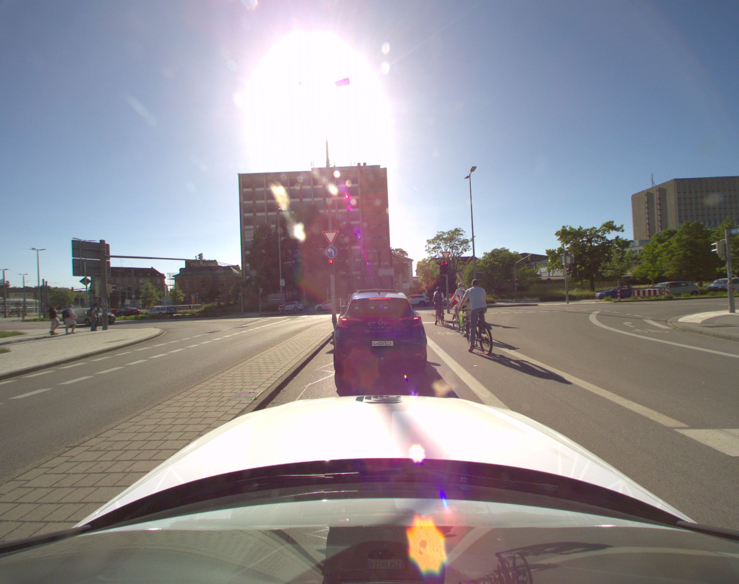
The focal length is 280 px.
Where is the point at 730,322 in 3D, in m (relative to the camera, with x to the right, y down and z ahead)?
(12.33, 1.11, 9.59)

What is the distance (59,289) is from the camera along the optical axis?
55173 mm

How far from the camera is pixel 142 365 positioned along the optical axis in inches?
269

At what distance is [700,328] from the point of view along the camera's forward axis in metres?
8.84

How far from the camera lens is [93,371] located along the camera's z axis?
642 centimetres

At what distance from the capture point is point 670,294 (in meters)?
23.1

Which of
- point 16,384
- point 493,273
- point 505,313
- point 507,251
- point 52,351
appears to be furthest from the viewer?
point 507,251

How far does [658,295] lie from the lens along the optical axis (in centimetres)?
2549

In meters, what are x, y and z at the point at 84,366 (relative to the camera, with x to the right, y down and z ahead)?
(-7.39, 1.91, 7.06)

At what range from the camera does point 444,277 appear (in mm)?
39610

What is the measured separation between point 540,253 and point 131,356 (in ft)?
263

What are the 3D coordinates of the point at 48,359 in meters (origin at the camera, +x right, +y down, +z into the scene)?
(-9.44, 1.98, 8.00)

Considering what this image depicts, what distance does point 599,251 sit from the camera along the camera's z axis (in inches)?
1655

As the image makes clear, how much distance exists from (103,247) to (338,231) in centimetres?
1781

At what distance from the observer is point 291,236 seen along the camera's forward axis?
52.2 meters

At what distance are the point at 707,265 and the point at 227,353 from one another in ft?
224

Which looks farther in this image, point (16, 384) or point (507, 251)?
point (507, 251)

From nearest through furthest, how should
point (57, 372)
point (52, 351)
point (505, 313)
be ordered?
point (57, 372), point (52, 351), point (505, 313)

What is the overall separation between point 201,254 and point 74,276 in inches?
380

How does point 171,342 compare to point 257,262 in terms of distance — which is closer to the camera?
point 171,342

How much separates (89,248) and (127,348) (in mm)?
14690

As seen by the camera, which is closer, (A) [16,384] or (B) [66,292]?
(A) [16,384]

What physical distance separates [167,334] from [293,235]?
39.6 meters
